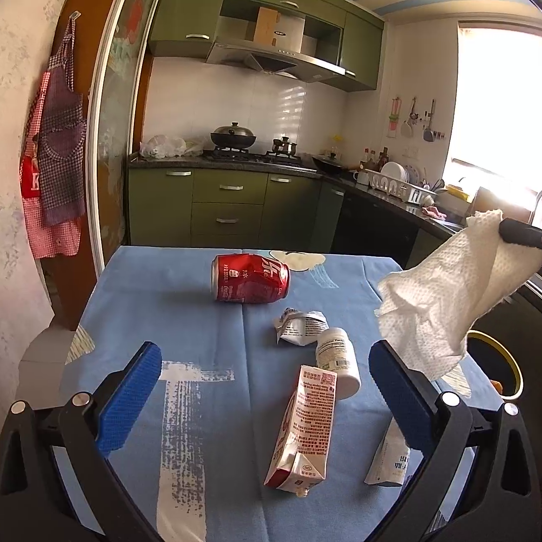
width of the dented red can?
74 millimeters.
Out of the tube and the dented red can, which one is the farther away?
The dented red can.
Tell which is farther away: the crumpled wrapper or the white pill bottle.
The crumpled wrapper.
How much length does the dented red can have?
112 millimeters.
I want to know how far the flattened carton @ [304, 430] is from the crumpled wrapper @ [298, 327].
162 millimeters.
